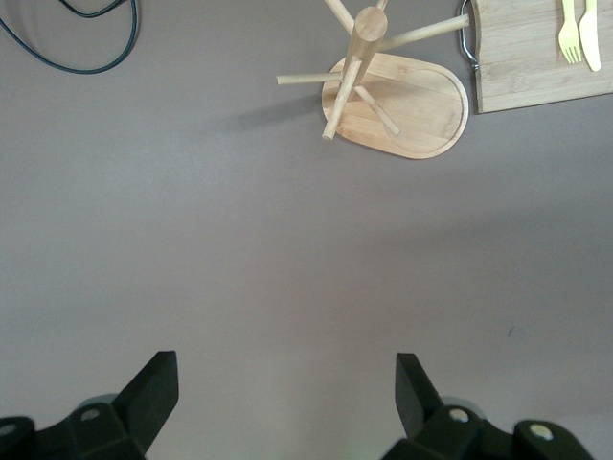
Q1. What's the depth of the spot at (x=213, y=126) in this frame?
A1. The depth is 57.0 cm.

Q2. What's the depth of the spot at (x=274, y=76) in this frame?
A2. About 55.4 cm from the camera.

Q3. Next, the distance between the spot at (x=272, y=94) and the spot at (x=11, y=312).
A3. The distance is about 58.1 cm.

